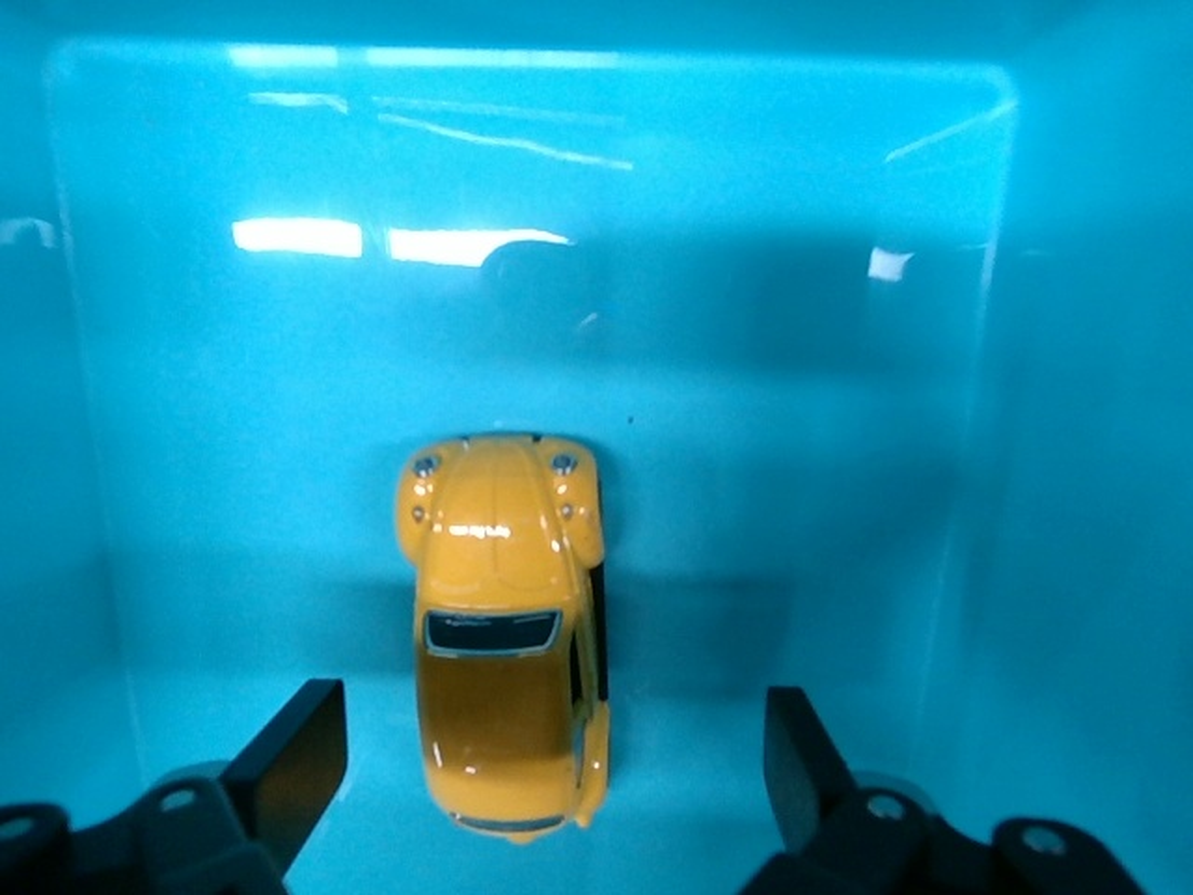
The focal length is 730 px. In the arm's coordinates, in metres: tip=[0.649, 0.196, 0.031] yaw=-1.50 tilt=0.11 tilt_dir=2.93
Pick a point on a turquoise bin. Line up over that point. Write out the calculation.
Turquoise bin: at (170, 371)
Spot straight below the gripper: (557, 728)
Error right in the picture ≈ -0.097 m
Error up in the picture ≈ 0.081 m
Picture right, in the arm's axes = (cos(yaw), sin(yaw)) = (cos(-1.50), sin(-1.50)) = (0.071, -0.997)
Picture up, in the arm's axes = (-sin(yaw), cos(yaw)) = (0.997, 0.071)
Move = error right * picture right + error up * picture up = -0.097 * (0.071, -0.997) + 0.081 * (0.997, 0.071) = (0.074, 0.102) m
New position = tip + move = (0.649, 0.196) + (0.074, 0.102) = (0.723, 0.298) m
Length of the move = sqrt(0.074^2 + 0.102^2) = 0.126 m
Lined up to begin with (within 0.02 m)? 0.126 >= 0.02, so no
